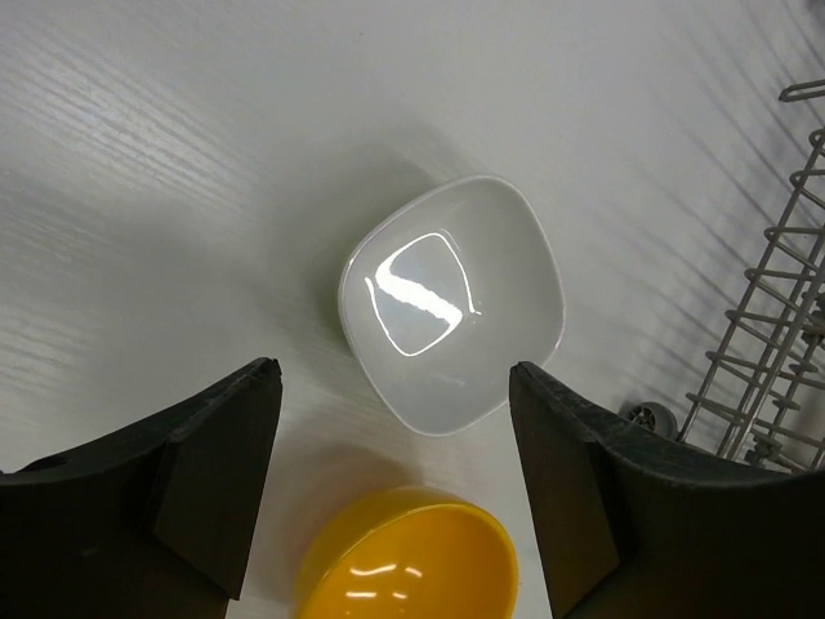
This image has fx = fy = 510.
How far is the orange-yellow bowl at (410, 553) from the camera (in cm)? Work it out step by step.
Physical size: about 9.7 cm
Edges: (308, 552), (514, 552)
Apparent size = 514 - 308 = 206 px
Depth = focal length * physical size / apparent size = 510 * 9.7 / 206 = 24.0 cm
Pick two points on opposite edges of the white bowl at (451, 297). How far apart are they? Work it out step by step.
Physical size: about 10.0 cm
Edges: (360, 362), (550, 248)
Apparent size = sqrt((550 - 360)^2 + (362 - 248)^2) = 222 px
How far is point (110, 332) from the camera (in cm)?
19.6
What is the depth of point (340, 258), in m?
0.233
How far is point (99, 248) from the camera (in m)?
0.190
